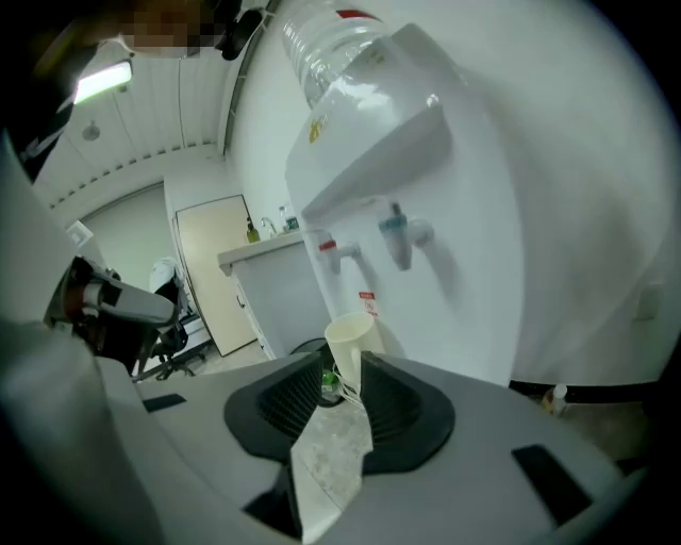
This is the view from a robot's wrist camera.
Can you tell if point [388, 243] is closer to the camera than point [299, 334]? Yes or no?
yes
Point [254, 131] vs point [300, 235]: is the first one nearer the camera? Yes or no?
no
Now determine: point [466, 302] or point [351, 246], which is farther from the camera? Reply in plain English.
Between point [466, 302] and point [351, 246], the one lying at greater depth is point [351, 246].
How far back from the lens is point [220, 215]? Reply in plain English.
Point [220, 215] sits 62.7 inches from the camera.
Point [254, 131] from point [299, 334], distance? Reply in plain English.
A string stretched from point [254, 131] to point [299, 334] would measure 65.0 inches.
